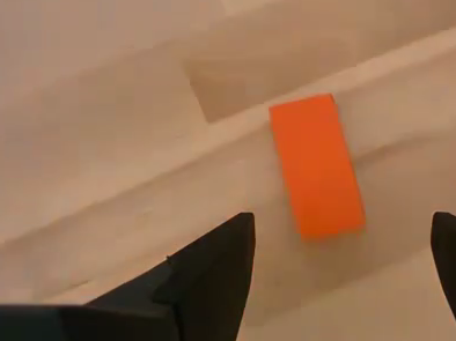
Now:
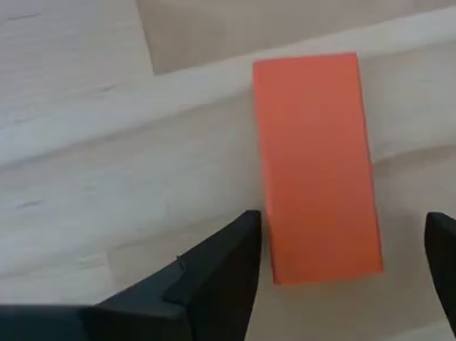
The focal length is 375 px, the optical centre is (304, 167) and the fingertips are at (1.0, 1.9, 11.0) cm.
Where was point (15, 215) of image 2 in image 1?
[132, 224]
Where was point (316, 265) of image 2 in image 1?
[323, 227]
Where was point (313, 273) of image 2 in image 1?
[322, 233]
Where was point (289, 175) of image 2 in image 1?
[300, 175]
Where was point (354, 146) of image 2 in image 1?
[339, 154]
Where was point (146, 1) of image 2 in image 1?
[197, 79]
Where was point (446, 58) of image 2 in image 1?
[393, 84]
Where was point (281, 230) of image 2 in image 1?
[298, 212]
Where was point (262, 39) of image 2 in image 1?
[271, 90]
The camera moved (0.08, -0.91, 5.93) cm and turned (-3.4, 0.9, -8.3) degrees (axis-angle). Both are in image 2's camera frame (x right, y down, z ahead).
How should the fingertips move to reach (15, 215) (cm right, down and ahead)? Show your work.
Match in image 1: (132, 224)
Lens distortion: small
Without the rotation = (132, 224) rotated by (3.4, -0.9, 8.3) degrees = (121, 176)
Shift in x = 121 - 15 = 106 px
Pixels from centre = 121 - 304 = -183 px
Depth = (focal length * move right - pixels from centre * move ahead) / shift = (375 * 0.08 - (-183) * 5.93) / 106 = (30 - (-1085.19)) / 106 = 1115.19 / 106 = 10.5 cm
Right of the camera = (x - centre x) * depth / focal length = (15 - 304) * 10.5 / 375 = -8.1 cm
Down from the camera = (y - centre y) * depth / focal length = (215 - 167) * 10.5 / 375 = 1.3 cm
From the fingertips = (right, down, depth) - fingertips = (-8.1, 1.3, 10.5) - (1.0, 1.9, 11.0) = (-9.1, -0.6, -0.5) cm
Between the fingers? no
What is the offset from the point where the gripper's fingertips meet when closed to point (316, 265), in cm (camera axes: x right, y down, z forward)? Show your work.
Match in image 1: (323, 227)
Lens distortion: small
Without the rotation = (323, 227) rotated by (3.4, -0.9, 8.3) degrees = (310, 206)
Shift in y = 206 - 265 = -59 px
Pixels from centre = 206 - 167 = 39 px
Depth = (focal length * move down - pixels from centre * move ahead) / shift = (375 * (-0.91) - 39 * 5.93) / (-59) = (-341.25 - 231.27) / (-59) = -572.52 / (-59) = 9.7 cm
Right of the camera = (x - centre x) * depth / focal length = (316 - 304) * 9.7 / 375 = 0.3 cm
Down from the camera = (y - centre y) * depth / focal length = (265 - 167) * 9.7 / 375 = 2.5 cm
From the fingertips = (right, down, depth) - fingertips = (0.3, 2.5, 9.7) - (1.0, 1.9, 11.0) = (-0.7, 0.6, -1.3) cm
Between the fingers? yes
